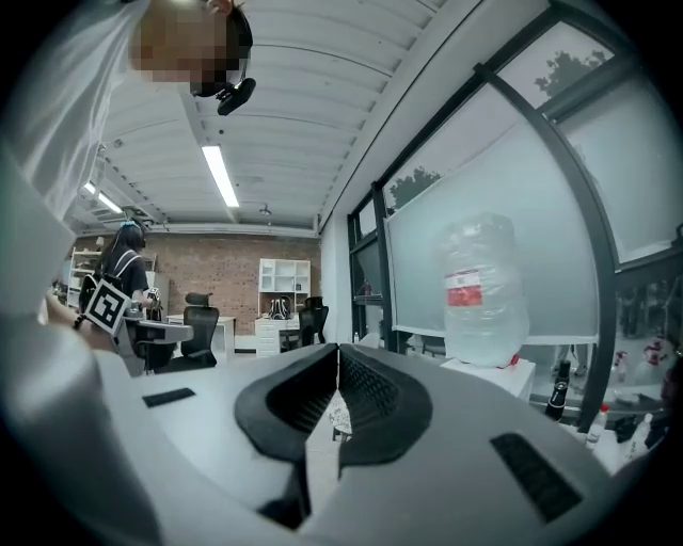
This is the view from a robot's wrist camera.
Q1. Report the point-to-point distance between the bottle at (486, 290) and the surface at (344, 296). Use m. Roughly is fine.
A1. They're about 2.2 metres apart.

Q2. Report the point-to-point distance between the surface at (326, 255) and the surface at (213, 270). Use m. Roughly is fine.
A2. They're about 2.4 metres apart.

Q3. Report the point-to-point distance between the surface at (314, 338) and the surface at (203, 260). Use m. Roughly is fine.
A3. They're about 2.9 metres apart.

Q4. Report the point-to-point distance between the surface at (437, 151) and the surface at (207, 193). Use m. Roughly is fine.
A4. They're about 3.3 metres apart.

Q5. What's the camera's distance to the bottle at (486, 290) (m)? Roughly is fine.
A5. The depth is 0.3 metres.

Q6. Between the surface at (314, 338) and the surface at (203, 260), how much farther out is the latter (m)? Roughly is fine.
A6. 0.7 metres.

